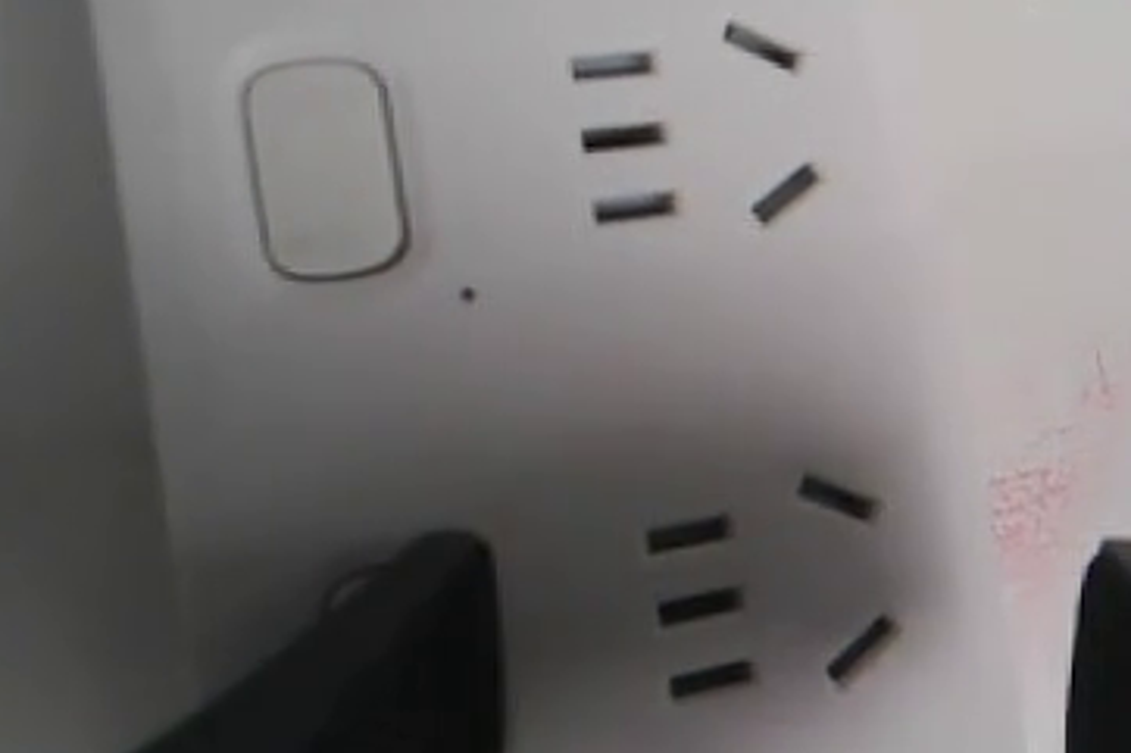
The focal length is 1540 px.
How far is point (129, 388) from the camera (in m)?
0.14
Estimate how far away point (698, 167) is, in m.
0.13
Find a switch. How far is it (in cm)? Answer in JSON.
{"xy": [326, 167], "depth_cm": 12.3}
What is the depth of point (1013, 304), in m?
0.18
